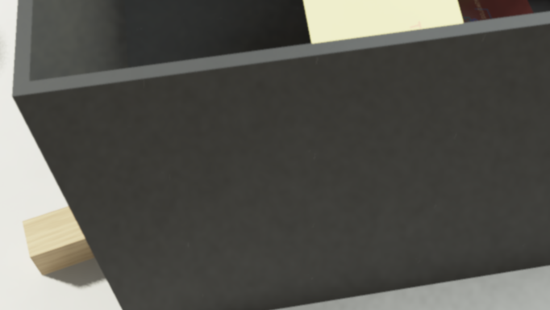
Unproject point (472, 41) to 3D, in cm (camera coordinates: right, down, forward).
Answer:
(7.1, -4.0, 26.7)

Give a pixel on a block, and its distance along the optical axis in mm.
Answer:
[56, 240], 443 mm

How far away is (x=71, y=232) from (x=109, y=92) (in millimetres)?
208

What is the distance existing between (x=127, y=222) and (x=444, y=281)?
0.21m

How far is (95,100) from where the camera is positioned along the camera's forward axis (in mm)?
262

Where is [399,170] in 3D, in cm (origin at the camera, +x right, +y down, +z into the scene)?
(5.5, 0.7, 33.3)

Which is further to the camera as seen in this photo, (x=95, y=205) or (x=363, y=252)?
(x=363, y=252)

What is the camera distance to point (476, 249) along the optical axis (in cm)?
41.5

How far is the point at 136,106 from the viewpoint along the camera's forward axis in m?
0.27

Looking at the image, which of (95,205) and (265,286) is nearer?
(95,205)

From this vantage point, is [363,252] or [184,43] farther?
[184,43]

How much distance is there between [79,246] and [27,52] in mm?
207

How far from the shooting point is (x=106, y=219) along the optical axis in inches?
12.96

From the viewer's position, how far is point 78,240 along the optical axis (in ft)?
1.45

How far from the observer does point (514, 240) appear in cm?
41.3

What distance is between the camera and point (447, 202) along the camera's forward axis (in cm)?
36.4

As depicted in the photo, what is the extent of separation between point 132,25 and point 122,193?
28.2cm

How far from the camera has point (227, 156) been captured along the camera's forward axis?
303mm
